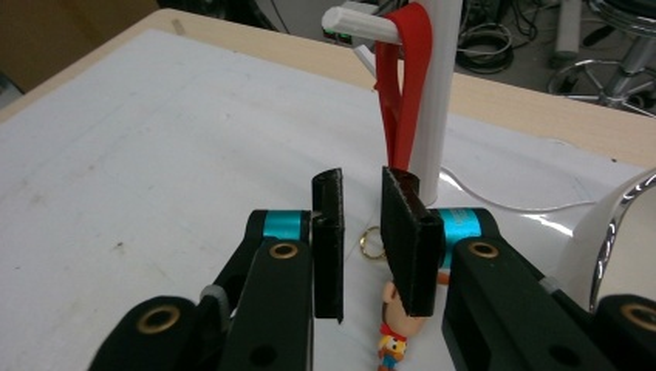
Of point 570,283 and the small figure keychain at 395,331, which has the smaller depth?
=> Point 570,283
Of point 348,50 and point 359,238, which has the smaller depth?
=> Point 359,238
Of point 141,146 and point 565,33, which has the smaller depth?
=> Point 141,146
Of point 523,110 and point 158,93, which has the smaller depth?
=> Point 523,110
In three-dimensional space, how far apart are point 570,283 and the small figure keychain at 395,331 (centimetres)?
=> 8.8 cm
